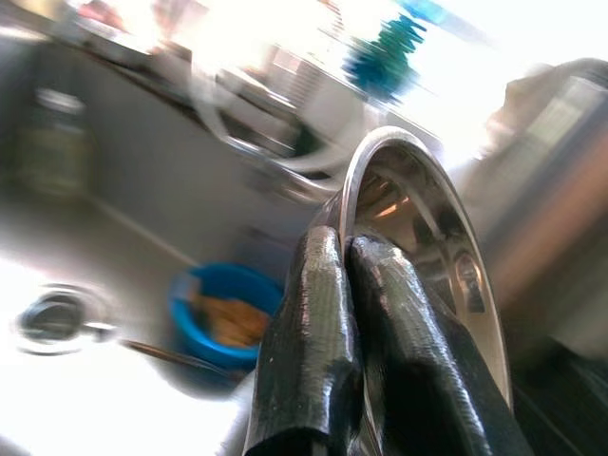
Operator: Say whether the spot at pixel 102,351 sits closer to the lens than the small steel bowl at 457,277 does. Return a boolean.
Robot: false
